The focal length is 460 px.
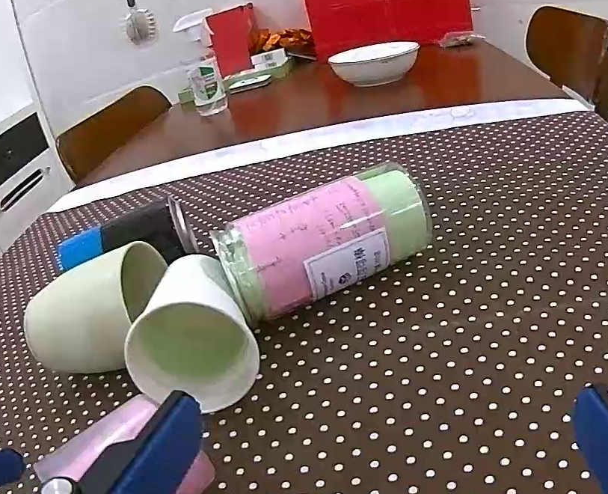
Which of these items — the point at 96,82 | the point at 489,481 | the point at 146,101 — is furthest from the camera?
the point at 96,82

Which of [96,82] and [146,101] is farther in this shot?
[96,82]

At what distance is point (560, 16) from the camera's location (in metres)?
0.855

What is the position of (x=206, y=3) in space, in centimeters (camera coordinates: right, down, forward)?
(-32.5, -73.8, 125.9)

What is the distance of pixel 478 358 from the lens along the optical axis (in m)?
0.232

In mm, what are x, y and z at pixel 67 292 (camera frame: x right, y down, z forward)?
(-157, 28, 274)

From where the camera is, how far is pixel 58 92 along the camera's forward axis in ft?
4.833

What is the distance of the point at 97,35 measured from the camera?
1.344 metres

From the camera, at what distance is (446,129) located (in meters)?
0.517

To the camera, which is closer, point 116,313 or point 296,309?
point 116,313

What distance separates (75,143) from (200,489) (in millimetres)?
929

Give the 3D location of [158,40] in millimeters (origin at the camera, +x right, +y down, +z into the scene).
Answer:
(-493, -657, 1336)

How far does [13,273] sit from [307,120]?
18.74 inches

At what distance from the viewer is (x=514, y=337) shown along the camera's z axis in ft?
0.772

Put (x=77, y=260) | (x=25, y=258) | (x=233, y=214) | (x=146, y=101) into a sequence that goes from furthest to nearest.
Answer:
(x=146, y=101)
(x=25, y=258)
(x=233, y=214)
(x=77, y=260)

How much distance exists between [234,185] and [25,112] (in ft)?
4.560

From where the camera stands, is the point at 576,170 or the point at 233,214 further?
the point at 233,214

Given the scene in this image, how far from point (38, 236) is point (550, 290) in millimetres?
650

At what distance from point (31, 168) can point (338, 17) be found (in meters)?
1.181

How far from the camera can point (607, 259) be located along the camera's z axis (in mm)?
260

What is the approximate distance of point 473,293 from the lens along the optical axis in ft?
0.899

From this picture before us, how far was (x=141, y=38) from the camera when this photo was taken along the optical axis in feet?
4.395

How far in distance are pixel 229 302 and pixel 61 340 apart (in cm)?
12.8
